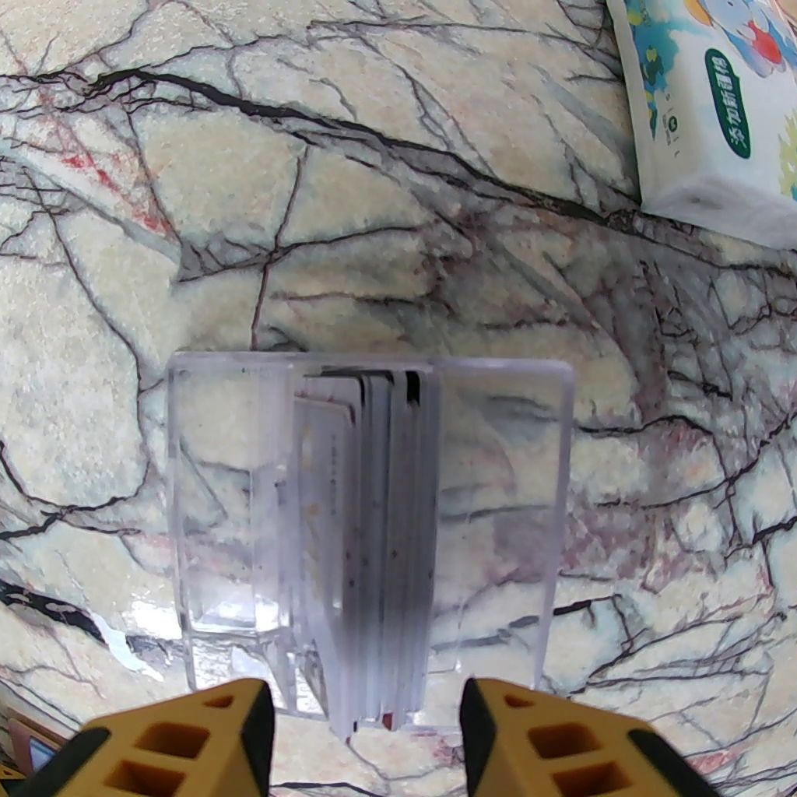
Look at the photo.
Would the colourful printed tissue pack sit on the right once the photo is rotated through 180 degrees? Answer: No.
Was the camera aimed too far right to have the colourful printed tissue pack centred? Answer: No.
